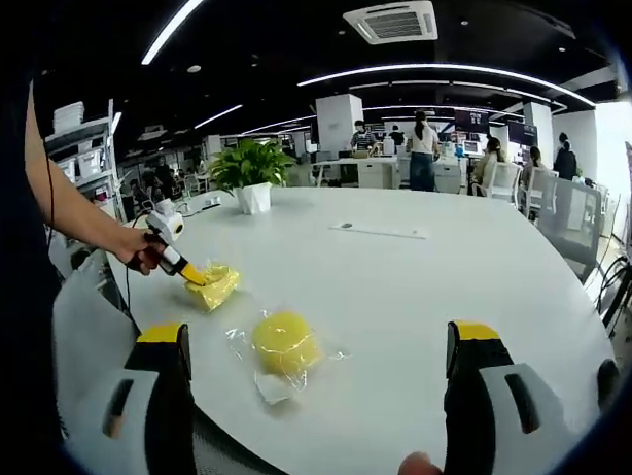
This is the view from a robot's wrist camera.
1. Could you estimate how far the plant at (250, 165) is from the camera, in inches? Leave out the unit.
30.3
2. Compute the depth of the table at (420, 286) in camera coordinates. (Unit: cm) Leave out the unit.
35.8
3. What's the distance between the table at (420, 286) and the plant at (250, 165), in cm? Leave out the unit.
70.6
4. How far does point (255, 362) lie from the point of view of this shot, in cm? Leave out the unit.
24.5
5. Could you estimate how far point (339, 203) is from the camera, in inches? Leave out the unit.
38.3
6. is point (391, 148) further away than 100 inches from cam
Yes
